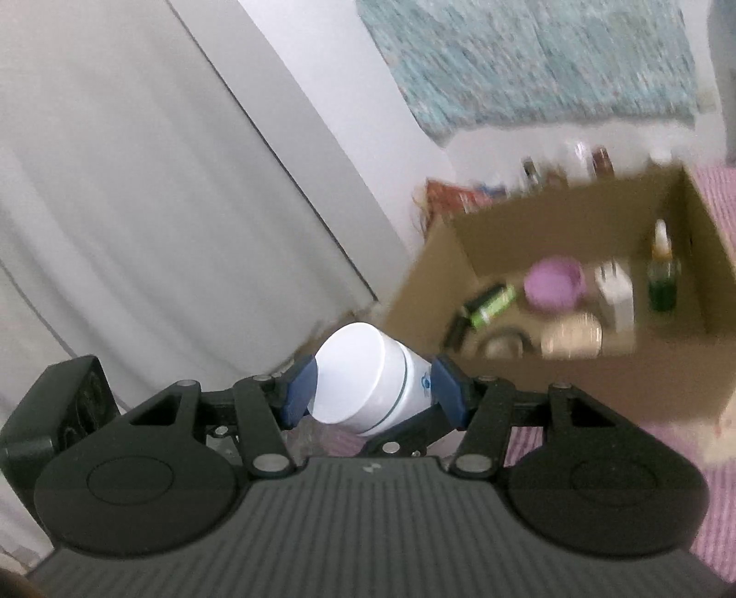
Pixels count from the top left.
Estimate how far from the lens the spot at pixel (x=82, y=231) is. Answer in inches. 29.5 inches
The spot at pixel (x=245, y=159) or the spot at pixel (x=527, y=300), which one's closer? the spot at pixel (x=527, y=300)
Work out which of the spot at pixel (x=415, y=220) and the spot at pixel (x=612, y=359) is closer to the camera. the spot at pixel (x=612, y=359)
Give me the direct distance from the spot at pixel (x=527, y=300) to the spot at pixel (x=612, y=359). Answer in inches. 9.1 inches
How much distance separates the camera from the spot at pixel (x=200, y=12)? Answer in inches. 32.6 inches
What's the range from the camera to the spot at pixel (x=429, y=183)? Answer in inches. 51.3 inches
If I drew a straight line from the spot at pixel (x=82, y=231) to the spot at pixel (x=245, y=159), how long would it be? Answer in inches. 25.0 inches
